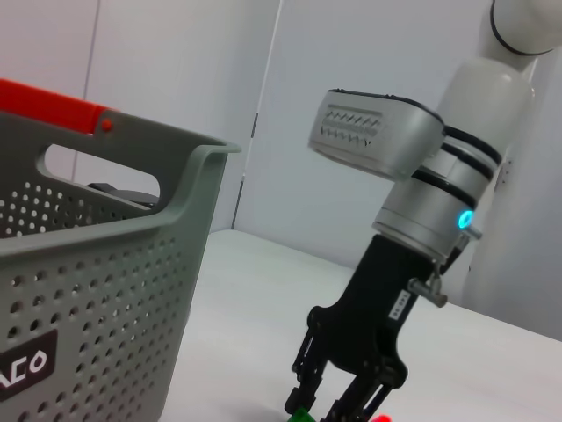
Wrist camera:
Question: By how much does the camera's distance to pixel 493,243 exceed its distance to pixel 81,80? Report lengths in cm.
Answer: 27.1 centimetres.

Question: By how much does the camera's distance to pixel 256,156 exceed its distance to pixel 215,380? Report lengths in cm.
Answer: 47.7 centimetres.

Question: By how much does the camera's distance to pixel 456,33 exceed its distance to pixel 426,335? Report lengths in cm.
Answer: 14.5 centimetres.

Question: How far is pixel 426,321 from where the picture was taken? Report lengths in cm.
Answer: 70.4 centimetres.

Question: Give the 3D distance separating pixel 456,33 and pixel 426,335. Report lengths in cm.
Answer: 44.7 centimetres.

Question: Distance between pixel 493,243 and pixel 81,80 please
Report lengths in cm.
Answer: 61.7 centimetres.

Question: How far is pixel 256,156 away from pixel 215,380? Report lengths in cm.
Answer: 53.2 centimetres.

